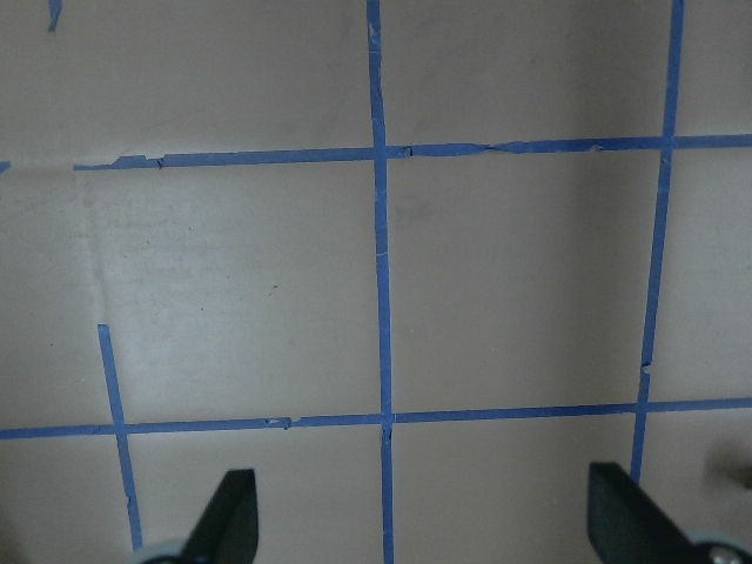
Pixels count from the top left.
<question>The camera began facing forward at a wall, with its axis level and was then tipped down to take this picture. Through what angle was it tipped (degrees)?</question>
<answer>75°</answer>
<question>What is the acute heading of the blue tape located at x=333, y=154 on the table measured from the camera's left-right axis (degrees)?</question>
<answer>2°</answer>
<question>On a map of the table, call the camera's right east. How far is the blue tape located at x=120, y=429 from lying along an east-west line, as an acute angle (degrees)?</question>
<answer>89°</answer>
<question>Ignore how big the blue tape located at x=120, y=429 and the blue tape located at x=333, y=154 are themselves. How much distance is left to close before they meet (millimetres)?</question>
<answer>134 mm</answer>
